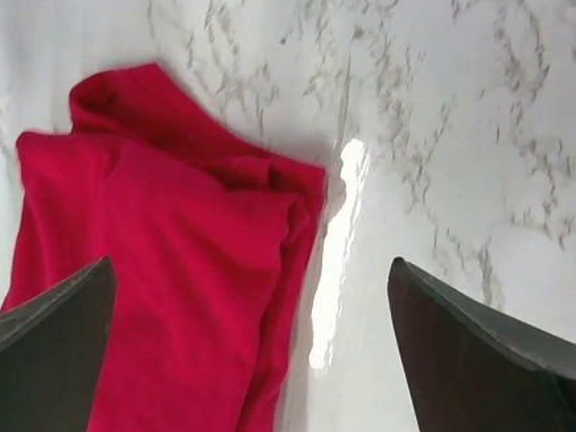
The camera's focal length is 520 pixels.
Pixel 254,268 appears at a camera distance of 0.24 m.
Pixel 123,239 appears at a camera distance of 0.25 m.
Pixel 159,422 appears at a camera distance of 0.26 m.
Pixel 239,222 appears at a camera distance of 0.23 m.
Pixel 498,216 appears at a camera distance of 0.22 m.
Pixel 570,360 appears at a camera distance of 0.08 m.
